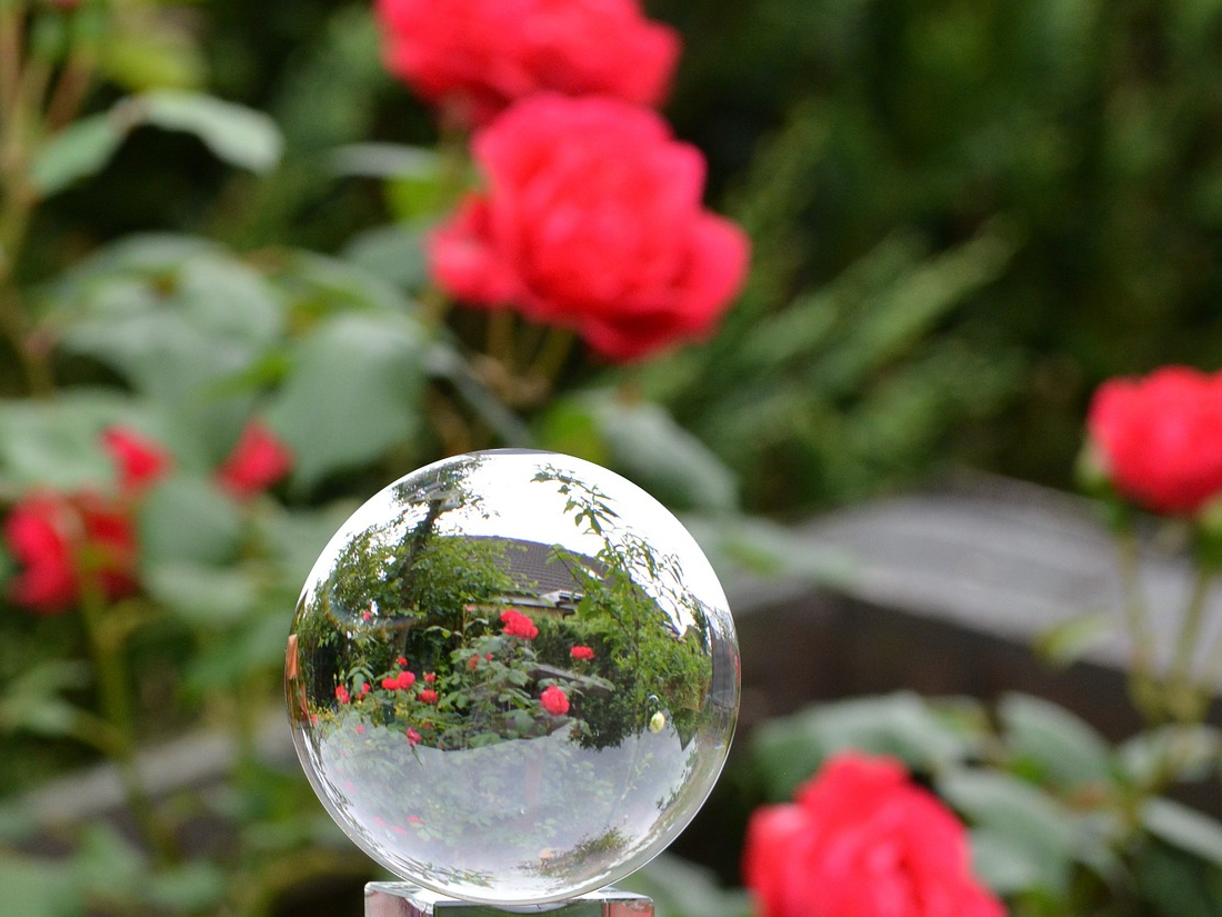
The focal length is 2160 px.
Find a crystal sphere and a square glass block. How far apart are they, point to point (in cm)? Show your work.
Crystal sphere: at (512, 677), depth ≈ 36.3 cm
Square glass block: at (451, 907), depth ≈ 39.3 cm
Offset in the image plane ≈ 4.7 cm
Depth offset = 39.3 - 36.3 = 3.0 cm
Straight-line distance = √(offset in the image plane² + depth offset²) = √(4.7² + 3.0²) = 5.6 cm
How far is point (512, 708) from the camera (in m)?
0.363
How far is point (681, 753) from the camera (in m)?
0.378
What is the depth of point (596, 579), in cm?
36.8
